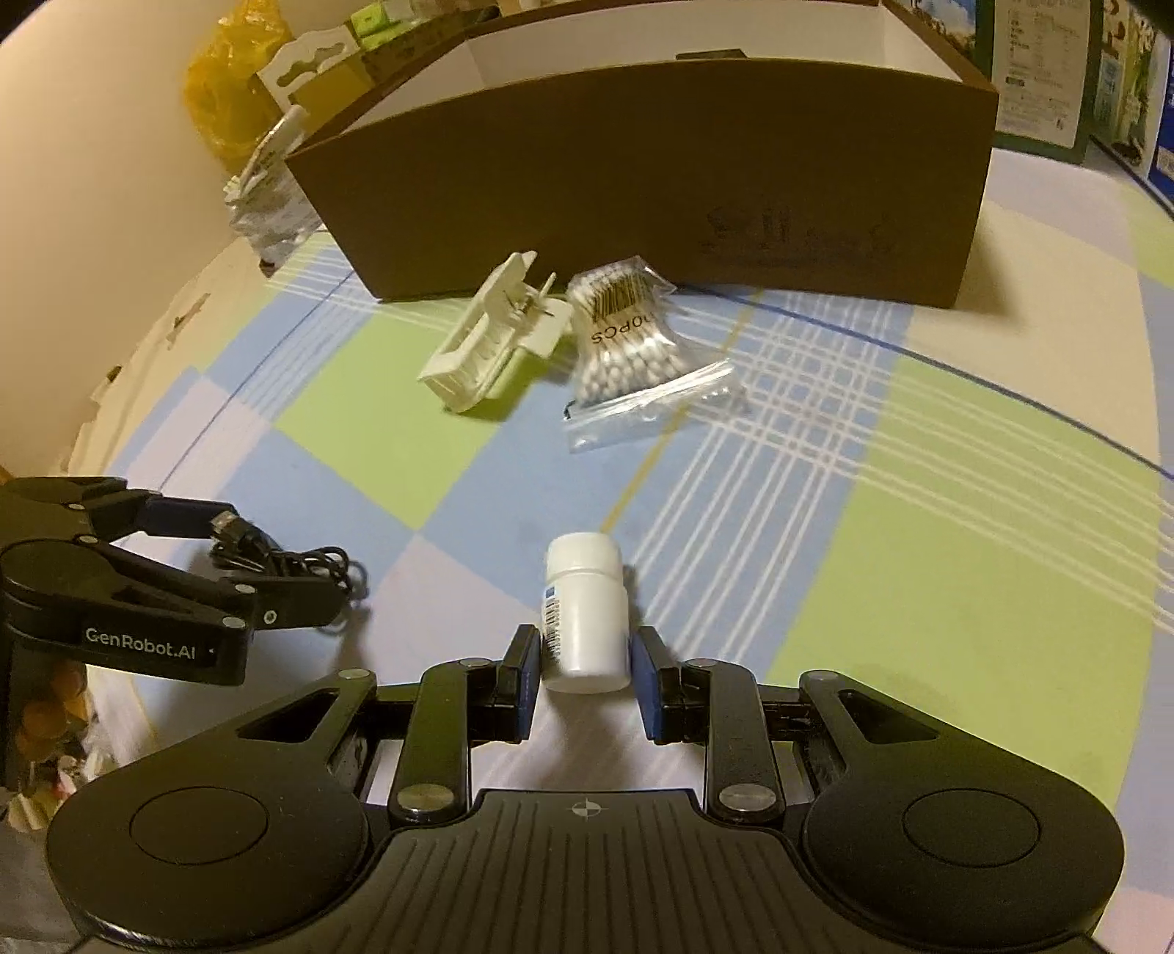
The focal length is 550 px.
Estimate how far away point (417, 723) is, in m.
0.075
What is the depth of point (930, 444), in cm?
18.7
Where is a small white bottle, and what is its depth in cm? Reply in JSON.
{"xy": [585, 601], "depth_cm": 14.4}
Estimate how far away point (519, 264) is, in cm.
23.4
